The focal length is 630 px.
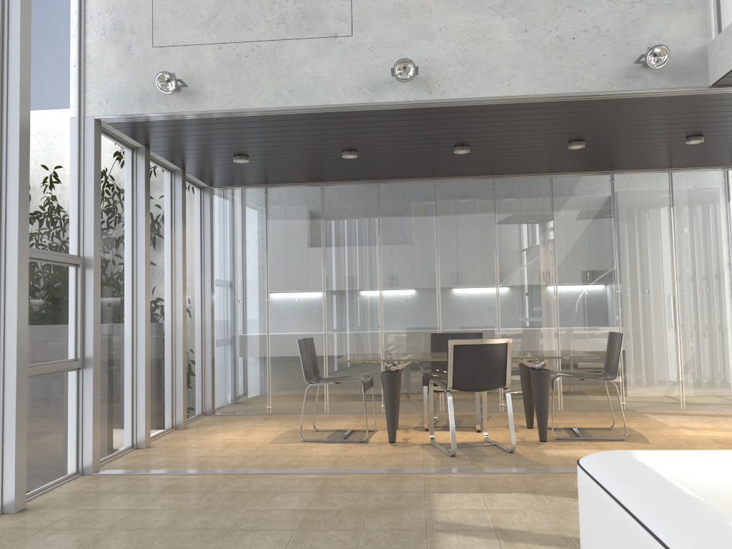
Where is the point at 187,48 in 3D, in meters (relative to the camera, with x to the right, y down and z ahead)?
(-1.36, -1.72, 4.83)

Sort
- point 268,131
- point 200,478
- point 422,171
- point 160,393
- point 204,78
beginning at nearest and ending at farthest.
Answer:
1. point 200,478
2. point 204,78
3. point 268,131
4. point 160,393
5. point 422,171

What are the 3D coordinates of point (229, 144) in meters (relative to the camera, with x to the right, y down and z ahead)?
(-1.24, -1.17, 5.72)

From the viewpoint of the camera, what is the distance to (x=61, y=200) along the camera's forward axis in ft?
15.0

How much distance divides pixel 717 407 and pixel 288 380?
4.80 m

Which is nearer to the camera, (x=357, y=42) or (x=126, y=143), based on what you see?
(x=357, y=42)

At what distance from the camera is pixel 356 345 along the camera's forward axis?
24.1 ft

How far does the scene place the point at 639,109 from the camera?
497 cm

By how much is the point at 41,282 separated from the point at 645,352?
605 centimetres

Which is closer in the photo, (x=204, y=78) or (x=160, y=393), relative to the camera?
(x=204, y=78)

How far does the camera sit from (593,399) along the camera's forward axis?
7096 millimetres

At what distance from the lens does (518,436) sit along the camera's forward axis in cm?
576

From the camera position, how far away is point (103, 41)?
489 cm

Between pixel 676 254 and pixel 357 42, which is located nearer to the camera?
pixel 357 42

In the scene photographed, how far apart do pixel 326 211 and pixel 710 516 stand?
6426 mm

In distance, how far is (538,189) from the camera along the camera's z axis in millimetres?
7304

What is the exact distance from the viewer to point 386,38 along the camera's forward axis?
471 cm

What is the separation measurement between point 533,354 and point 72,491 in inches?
153

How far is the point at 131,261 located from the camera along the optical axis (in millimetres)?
5677

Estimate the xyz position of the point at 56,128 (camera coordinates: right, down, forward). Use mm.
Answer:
(-2217, -1048, 4545)

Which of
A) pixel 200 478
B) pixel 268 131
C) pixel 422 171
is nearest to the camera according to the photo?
pixel 200 478

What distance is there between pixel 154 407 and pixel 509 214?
4.34 m

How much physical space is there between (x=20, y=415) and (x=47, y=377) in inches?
20.6
